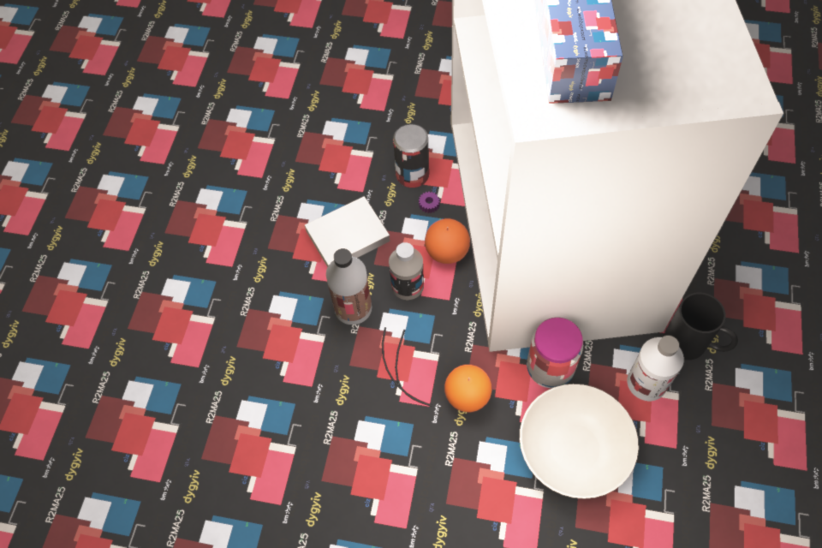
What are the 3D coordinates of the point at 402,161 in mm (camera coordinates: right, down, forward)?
(-17, -213, 1574)

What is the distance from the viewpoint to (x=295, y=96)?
1.770 meters

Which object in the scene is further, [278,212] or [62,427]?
[278,212]

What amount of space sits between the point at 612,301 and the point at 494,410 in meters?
0.272

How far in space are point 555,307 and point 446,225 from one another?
0.907ft

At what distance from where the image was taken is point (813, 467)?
1354 millimetres

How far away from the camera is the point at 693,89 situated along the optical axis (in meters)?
0.981

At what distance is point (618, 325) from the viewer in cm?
143.4

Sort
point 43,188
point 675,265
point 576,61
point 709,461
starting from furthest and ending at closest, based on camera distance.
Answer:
point 43,188 → point 709,461 → point 675,265 → point 576,61

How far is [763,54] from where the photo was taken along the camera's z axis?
5.853 feet

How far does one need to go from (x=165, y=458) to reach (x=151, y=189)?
558 millimetres

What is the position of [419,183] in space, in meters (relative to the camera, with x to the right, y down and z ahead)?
(0.016, -0.177, 1.633)

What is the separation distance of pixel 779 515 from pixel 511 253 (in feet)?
2.038

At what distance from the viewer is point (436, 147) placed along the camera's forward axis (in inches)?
66.61

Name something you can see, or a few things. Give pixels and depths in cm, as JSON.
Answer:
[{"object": "bottle", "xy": [348, 288], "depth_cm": 138.9}, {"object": "gear", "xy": [427, 199], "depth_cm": 162.0}]

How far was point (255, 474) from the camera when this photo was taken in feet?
4.521

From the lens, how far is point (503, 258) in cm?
118.3

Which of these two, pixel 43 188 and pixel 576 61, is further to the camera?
pixel 43 188
